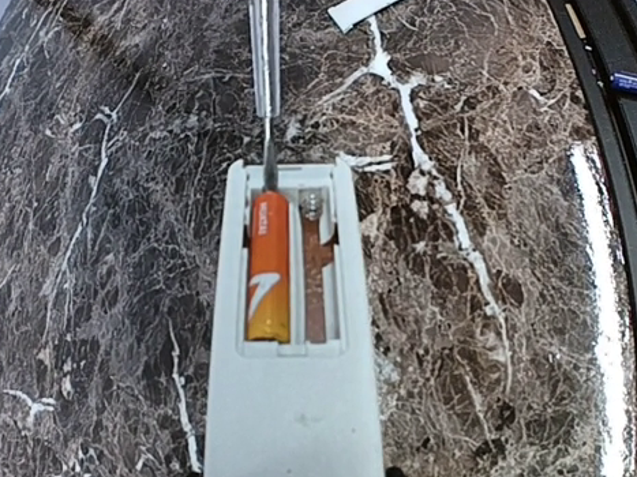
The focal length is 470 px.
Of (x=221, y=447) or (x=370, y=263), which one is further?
(x=370, y=263)

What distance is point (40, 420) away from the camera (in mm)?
274

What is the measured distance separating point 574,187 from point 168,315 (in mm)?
231

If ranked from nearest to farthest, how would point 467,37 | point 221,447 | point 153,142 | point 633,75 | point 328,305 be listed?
point 221,447 → point 328,305 → point 633,75 → point 467,37 → point 153,142

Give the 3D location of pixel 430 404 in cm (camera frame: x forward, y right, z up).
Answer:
(19.7, 5.1, -7.4)

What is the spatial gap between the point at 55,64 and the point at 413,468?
0.497 meters

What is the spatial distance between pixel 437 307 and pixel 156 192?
19.5 centimetres

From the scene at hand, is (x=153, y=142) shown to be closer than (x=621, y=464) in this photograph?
No

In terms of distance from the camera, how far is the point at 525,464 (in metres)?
0.173

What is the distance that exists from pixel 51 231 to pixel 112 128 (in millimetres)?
96

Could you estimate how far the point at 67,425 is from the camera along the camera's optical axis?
26.3cm

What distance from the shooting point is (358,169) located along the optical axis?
0.249m

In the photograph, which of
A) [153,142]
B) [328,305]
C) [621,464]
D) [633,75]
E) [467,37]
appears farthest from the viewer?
[153,142]

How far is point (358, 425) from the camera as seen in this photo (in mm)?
86

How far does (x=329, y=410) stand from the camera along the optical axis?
0.087 meters

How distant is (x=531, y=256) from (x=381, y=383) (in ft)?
0.298

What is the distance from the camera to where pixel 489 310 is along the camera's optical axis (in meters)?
0.202

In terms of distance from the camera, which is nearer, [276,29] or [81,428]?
[276,29]

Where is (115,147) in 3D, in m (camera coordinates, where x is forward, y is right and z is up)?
(0.332, -0.155, 0.070)

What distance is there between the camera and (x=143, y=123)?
32.8cm

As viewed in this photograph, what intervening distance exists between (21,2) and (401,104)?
670 mm

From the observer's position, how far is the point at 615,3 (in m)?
0.223

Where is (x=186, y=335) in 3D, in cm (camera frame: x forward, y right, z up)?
(25.3, -7.4, -5.5)
